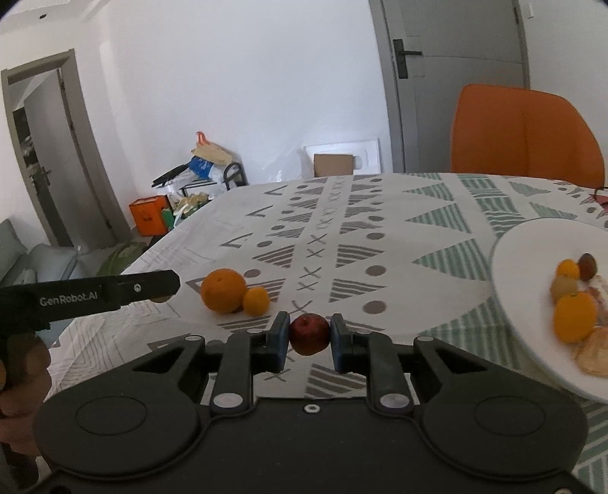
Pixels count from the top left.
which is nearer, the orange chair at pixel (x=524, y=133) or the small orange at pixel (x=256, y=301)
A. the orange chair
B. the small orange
B. the small orange
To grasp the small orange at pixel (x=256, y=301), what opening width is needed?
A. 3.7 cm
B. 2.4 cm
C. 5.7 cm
B. 2.4 cm
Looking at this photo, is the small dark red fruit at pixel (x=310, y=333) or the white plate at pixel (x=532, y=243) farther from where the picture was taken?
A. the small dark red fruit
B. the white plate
B. the white plate
